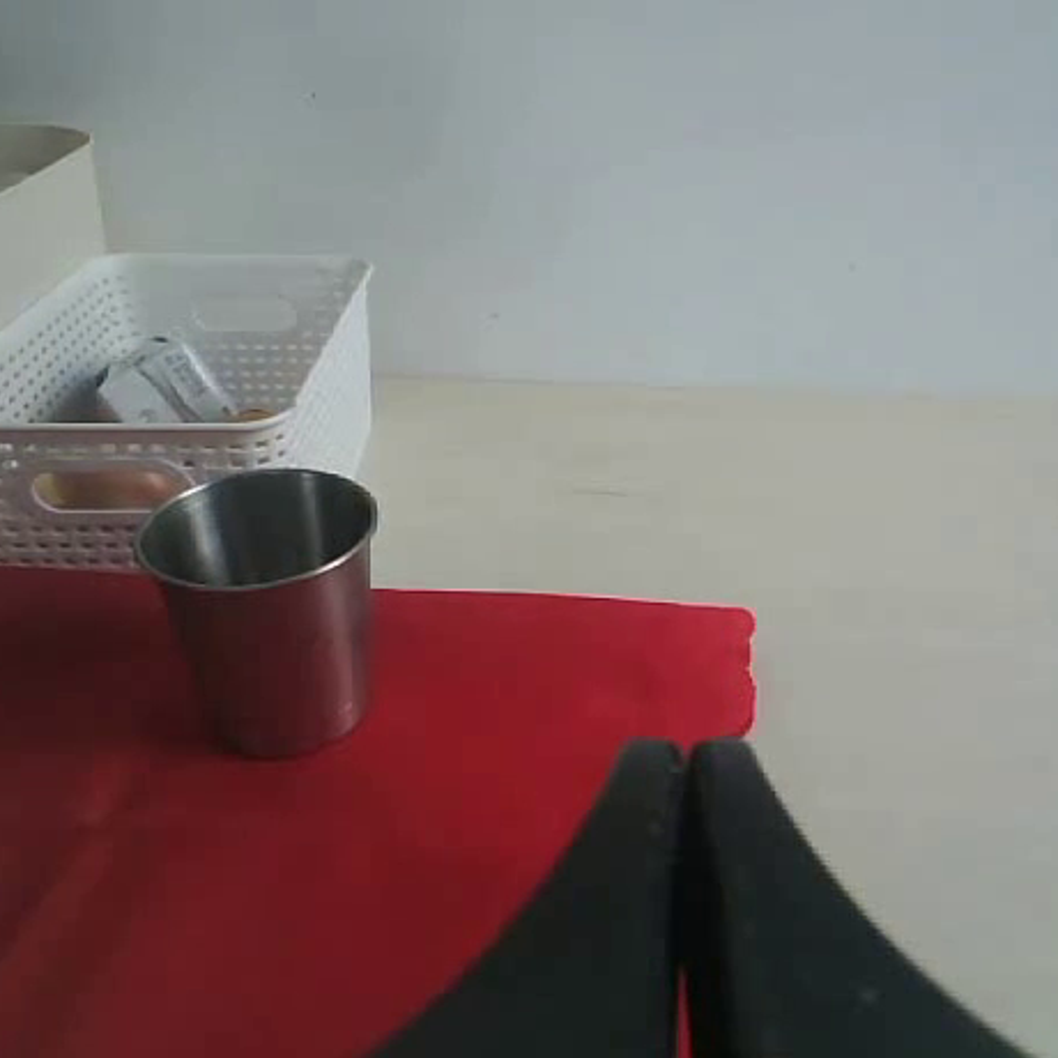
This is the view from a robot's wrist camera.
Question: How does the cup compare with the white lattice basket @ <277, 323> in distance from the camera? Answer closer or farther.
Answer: closer

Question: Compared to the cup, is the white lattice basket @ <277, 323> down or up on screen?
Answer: up

